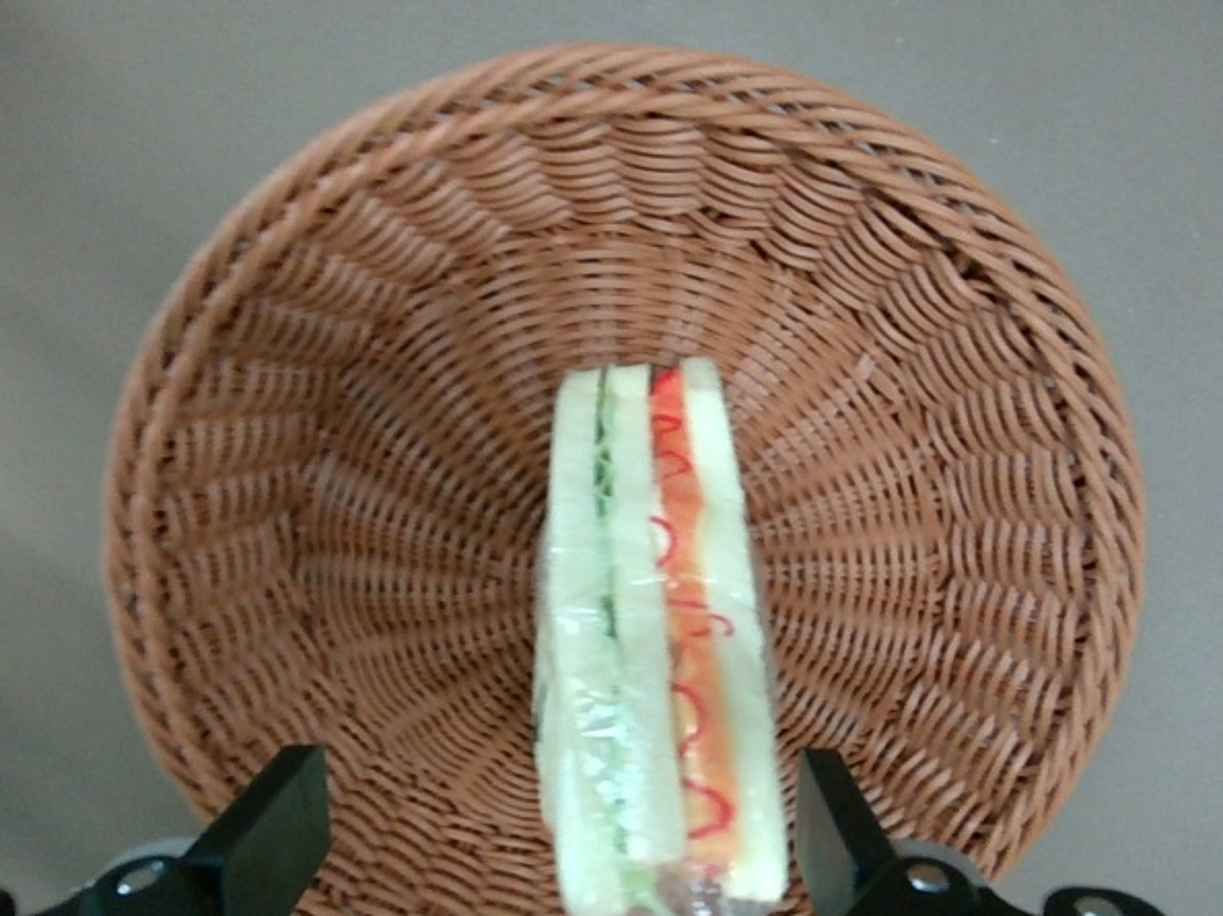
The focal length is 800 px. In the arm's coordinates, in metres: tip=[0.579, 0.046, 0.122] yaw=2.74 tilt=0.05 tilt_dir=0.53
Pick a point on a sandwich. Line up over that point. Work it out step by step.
Sandwich: pixel (651, 641)
Going straight down, the gripper lands at: (573, 731)
Error right in the image ≈ 0.018 m
Error up in the image ≈ 0.015 m
Image right, in the arm's axes = (cos(yaw), sin(yaw)) = (cos(2.74), sin(2.74)) = (-0.920, 0.391)
Image up, in the arm's axes = (-sin(yaw), cos(yaw)) = (-0.391, -0.920)
Move = error right × image right + error up × image up = 0.018 × (-0.920, 0.391) + 0.015 × (-0.391, -0.920) = (-0.022, -0.007) m
New position = tip + move = (0.579, 0.046) + (-0.022, -0.007) = (0.557, 0.039) m
Distance to move = √((-0.022)² + (-0.007)²) = 0.023 m
Lined up to begin with (within 0.02 m)? 0.023 ≥ 0.02, so no
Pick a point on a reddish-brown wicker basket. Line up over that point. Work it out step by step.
Reddish-brown wicker basket: pixel (334, 412)
Going straight down, the gripper lands at: (573, 731)
Error right in the image ≈ -0.085 m
Error up in the image ≈ 0.062 m
Image right, in the arm's axes = (cos(yaw), sin(yaw)) = (cos(2.74), sin(2.74)) = (-0.920, 0.391)
Image up, in the arm's axes = (-sin(yaw), cos(yaw)) = (-0.391, -0.920)
Move = error right × image right + error up × image up = -0.085 × (-0.920, 0.391) + 0.062 × (-0.391, -0.920) = (0.054, -0.090) m
New position = tip + move = (0.579, 0.046) + (0.054, -0.090) = (0.633, -0.044) m
Distance to move = √(0.054² + (-0.090)²) = 0.105 m
Lined up to begin with (within 0.02 m)? 0.105 ≥ 0.02, so no
